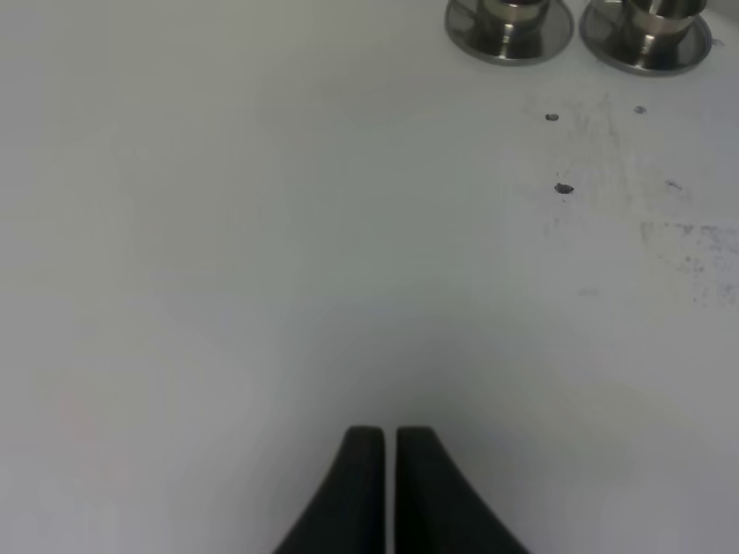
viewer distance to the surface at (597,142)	43.2 cm
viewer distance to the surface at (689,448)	32.3 cm
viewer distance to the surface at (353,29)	48.6 cm
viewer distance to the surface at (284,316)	35.3 cm
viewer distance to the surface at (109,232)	38.0 cm
